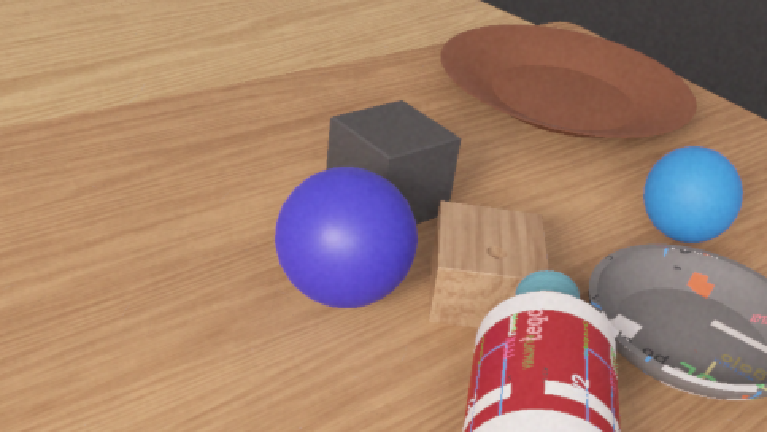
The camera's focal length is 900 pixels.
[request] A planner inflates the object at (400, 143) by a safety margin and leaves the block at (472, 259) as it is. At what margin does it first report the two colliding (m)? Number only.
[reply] 0.023
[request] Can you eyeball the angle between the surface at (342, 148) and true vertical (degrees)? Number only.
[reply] 0
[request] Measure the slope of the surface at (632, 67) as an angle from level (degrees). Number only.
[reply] 24
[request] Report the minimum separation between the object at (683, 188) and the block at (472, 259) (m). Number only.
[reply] 0.080
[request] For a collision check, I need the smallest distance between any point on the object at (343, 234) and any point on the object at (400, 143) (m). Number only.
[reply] 0.020
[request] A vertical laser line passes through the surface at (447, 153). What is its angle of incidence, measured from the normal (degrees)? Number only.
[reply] 90
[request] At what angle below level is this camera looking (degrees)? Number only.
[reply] 32
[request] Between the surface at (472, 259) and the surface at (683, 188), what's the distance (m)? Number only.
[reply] 0.145
